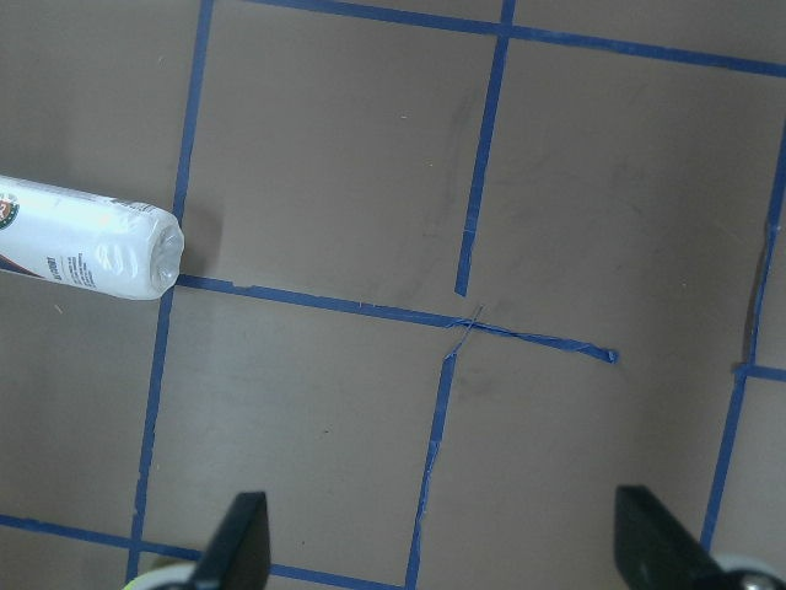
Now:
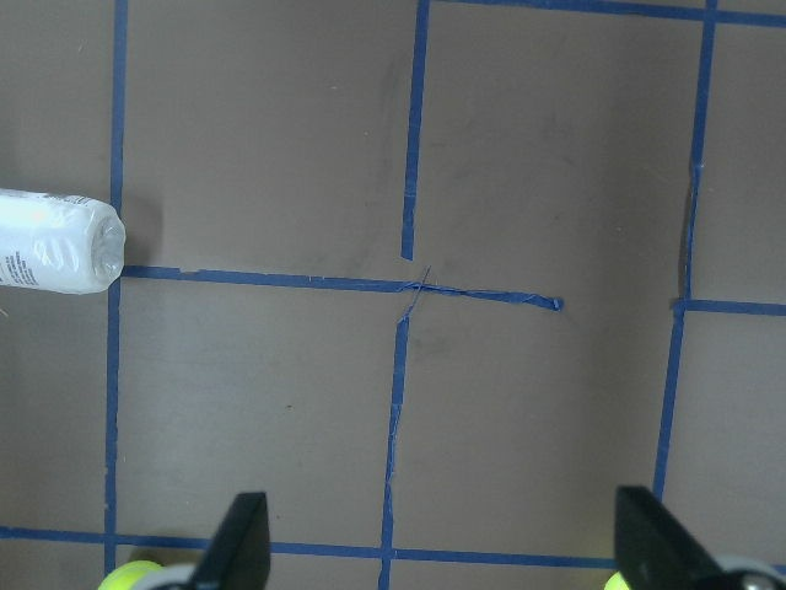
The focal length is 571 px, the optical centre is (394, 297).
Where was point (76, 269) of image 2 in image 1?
[134, 276]
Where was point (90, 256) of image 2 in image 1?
[149, 264]
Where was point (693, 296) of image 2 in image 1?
[757, 362]
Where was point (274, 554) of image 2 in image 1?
[295, 581]
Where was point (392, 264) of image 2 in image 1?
[444, 299]
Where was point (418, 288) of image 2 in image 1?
[468, 325]
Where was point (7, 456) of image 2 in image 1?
[46, 451]
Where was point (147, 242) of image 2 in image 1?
[204, 254]
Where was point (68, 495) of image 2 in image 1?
[99, 496]
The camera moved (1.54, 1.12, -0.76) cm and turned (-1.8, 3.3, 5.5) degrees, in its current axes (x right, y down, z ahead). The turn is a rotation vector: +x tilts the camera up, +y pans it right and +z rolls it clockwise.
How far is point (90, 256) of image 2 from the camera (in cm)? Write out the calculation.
In image 1: (149, 264)
Lens distortion: small
Without the rotation = (149, 264) rotated by (1.8, -3.3, -5.5) degrees = (106, 271)
Shift in x = 106 - 90 = 16 px
Pixels from centre = 106 - 394 = -288 px
Depth = (focal length * move right - pixels from centre * move ahead) / shift = (571 * 1.54 - (-288) * (-0.76)) / 16 = (879.34 - 218.88) / 16 = 660.46 / 16 = 41.3 cm
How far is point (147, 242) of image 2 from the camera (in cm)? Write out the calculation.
In image 1: (204, 254)
Lens distortion: small
Without the rotation = (204, 254) rotated by (1.8, -3.3, -5.5) degrees = (162, 255)
Shift in x = 162 - 147 = 15 px
Pixels from centre = 162 - 394 = -232 px
Depth = (focal length * move right - pixels from centre * move ahead) / shift = (571 * 1.54 - (-232) * (-0.76)) / 15 = (879.34 - 176.32) / 15 = 703.02 / 15 = 46.9 cm
